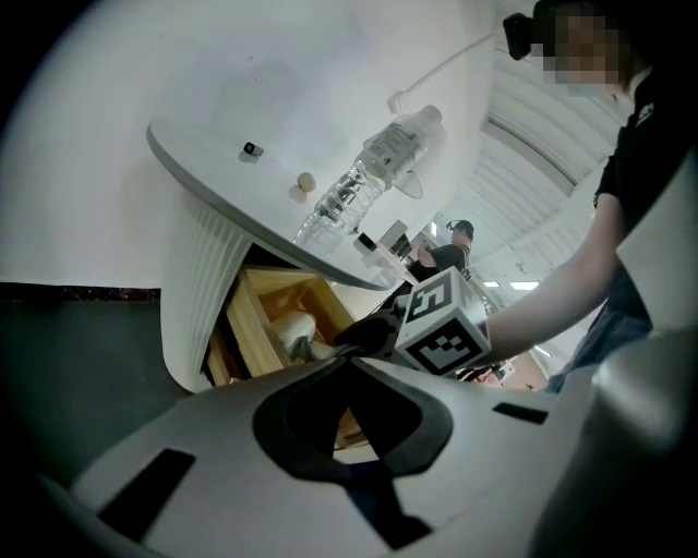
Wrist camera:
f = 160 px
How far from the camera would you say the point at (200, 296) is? Its depth is about 21.0 centimetres.
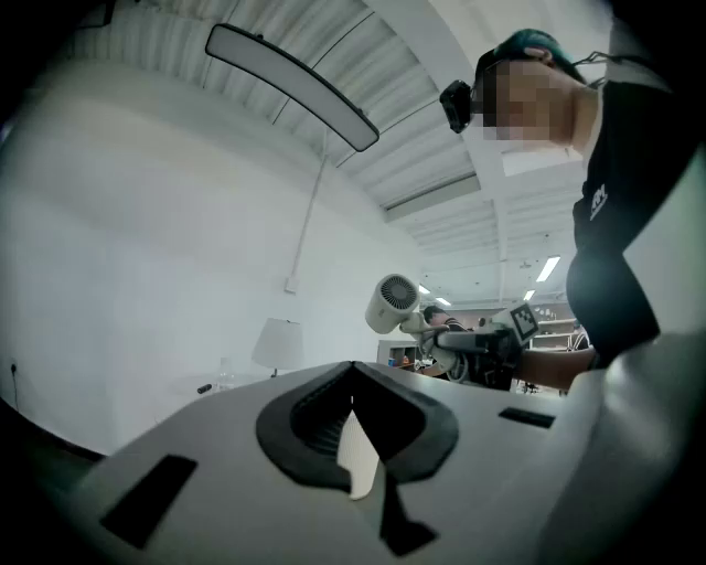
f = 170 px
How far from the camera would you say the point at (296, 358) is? Its depth is about 57.7 centimetres.
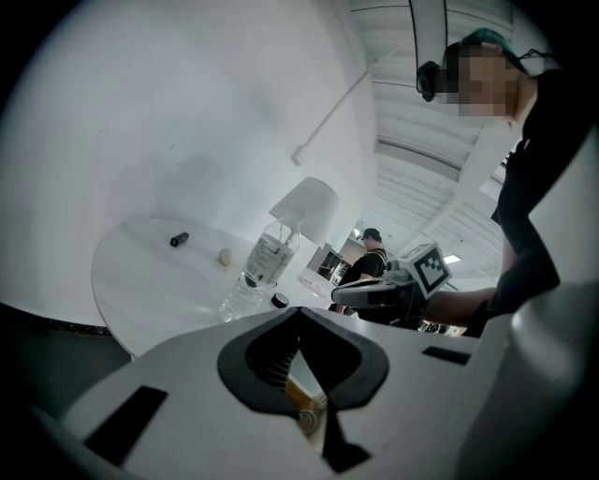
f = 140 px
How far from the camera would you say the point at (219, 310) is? Its depth is about 22.2 centimetres.
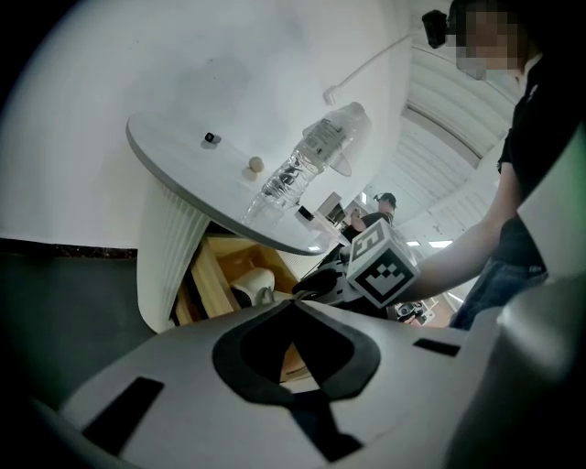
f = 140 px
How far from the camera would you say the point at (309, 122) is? Its depth is about 66.6 centimetres.
